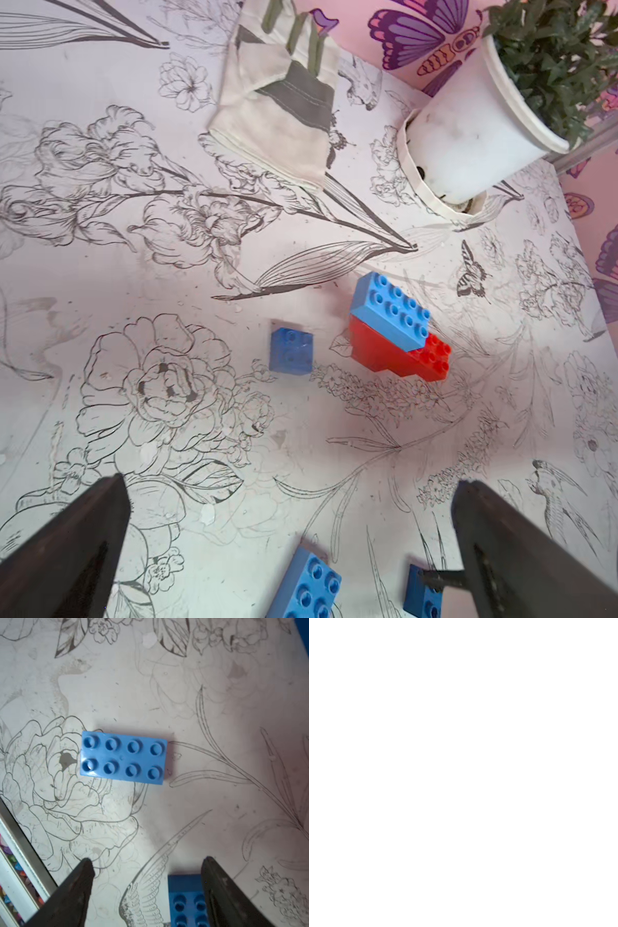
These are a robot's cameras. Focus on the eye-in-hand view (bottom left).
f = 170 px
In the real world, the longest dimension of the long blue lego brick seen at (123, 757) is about 6 cm.
